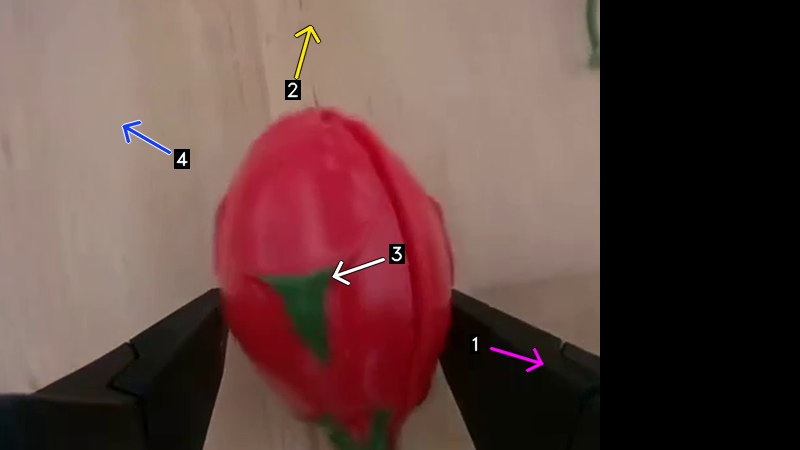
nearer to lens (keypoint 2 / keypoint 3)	keypoint 3
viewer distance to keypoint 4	5 inches
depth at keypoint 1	3 inches
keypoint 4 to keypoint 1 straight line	5 inches
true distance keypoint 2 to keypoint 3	4 inches
